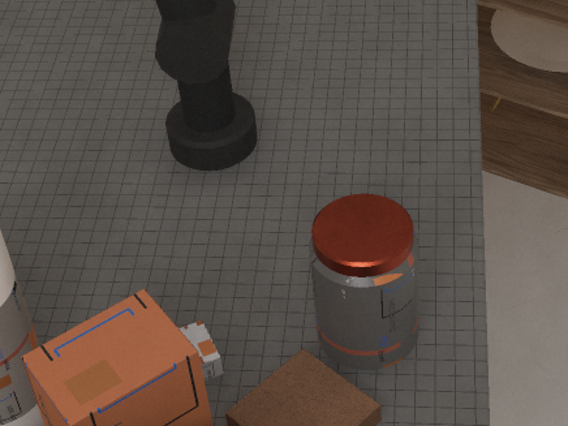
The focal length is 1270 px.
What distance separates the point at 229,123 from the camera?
1142mm

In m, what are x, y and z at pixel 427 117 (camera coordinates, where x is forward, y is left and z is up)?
(1.180, -0.134, 0.089)

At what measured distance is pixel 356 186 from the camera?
1122mm

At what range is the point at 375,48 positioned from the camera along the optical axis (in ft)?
4.134

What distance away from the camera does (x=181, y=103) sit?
1.131 m

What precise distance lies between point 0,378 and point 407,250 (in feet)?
0.983

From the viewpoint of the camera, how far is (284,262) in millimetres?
1065

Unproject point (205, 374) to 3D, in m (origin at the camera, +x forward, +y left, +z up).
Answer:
(0.978, 0.061, -0.124)

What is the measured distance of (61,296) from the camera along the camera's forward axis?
1.058m

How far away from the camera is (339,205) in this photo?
93.6cm

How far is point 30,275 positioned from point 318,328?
0.867 ft

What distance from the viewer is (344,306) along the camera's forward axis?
0.924 meters
